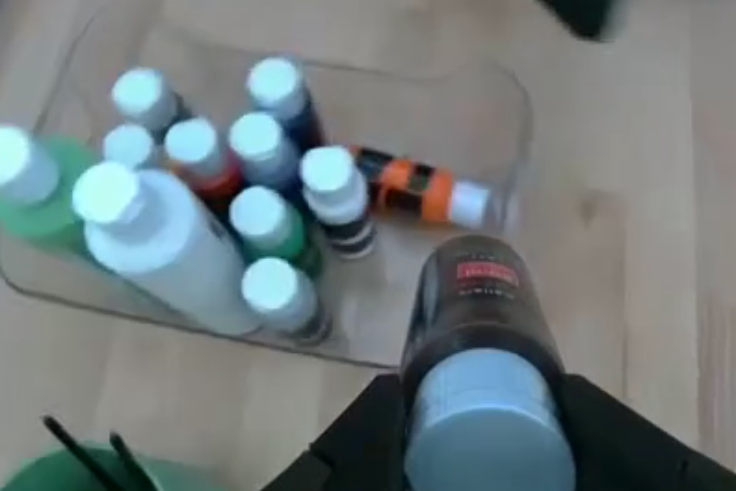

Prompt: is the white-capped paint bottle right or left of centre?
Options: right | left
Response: left

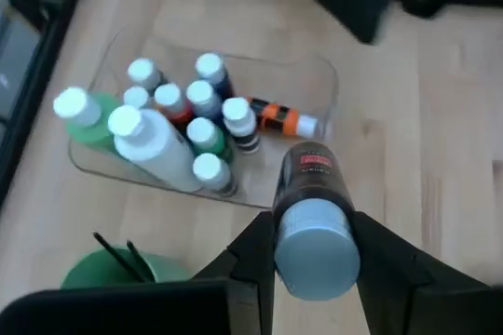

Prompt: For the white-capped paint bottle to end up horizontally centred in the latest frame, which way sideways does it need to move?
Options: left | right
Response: right

